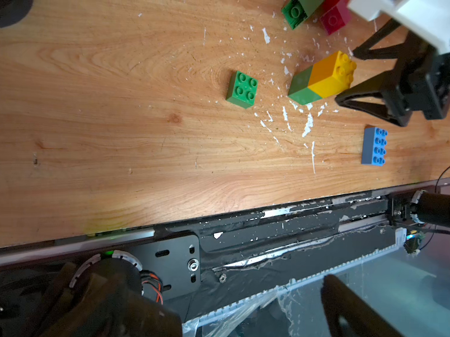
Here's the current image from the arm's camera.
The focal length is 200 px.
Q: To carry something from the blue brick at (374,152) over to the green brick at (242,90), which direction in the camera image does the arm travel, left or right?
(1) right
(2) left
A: 2
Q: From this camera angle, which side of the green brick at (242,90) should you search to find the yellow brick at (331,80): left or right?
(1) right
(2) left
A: 1
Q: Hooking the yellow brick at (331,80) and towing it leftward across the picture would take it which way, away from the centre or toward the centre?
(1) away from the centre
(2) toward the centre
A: 2
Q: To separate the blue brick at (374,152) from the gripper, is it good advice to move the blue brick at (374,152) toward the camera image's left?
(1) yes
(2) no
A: 2
